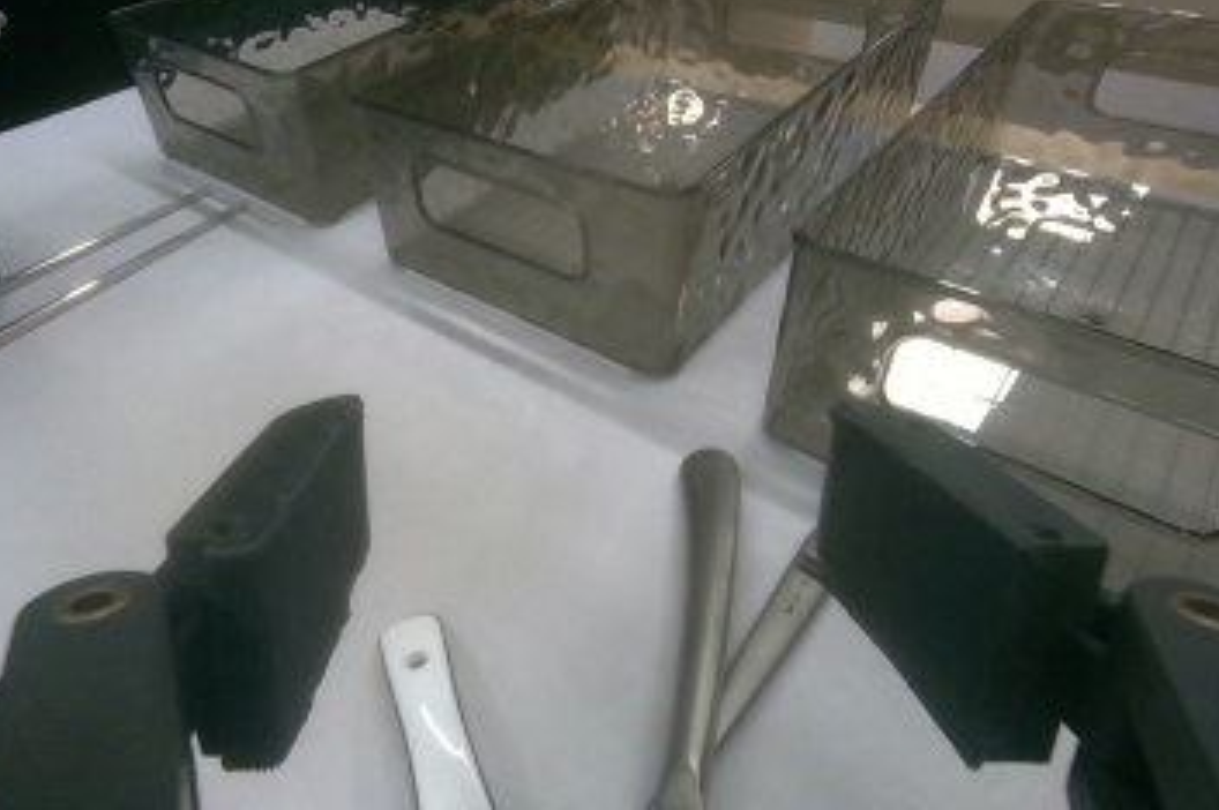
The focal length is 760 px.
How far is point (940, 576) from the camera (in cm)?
7.8
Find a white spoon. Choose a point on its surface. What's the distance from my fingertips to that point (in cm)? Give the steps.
Where the fingertips would meet: pixel (584, 438), depth ≈ 11.2 cm
White spoon: pixel (434, 707), depth ≈ 18.7 cm
Ahead = object depth − fingertip depth = 18.7 − 11.2 = 7.5 cm
Right of the fingertips ≈ -3.1 cm
Down from the fingertips ≈ 7.2 cm
Straight-line distance = √(ahead² + right² + down²) = √(7.5² + (-3.1)² + 7.2²) = 10.8 cm
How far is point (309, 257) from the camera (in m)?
0.355
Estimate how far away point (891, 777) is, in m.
0.175
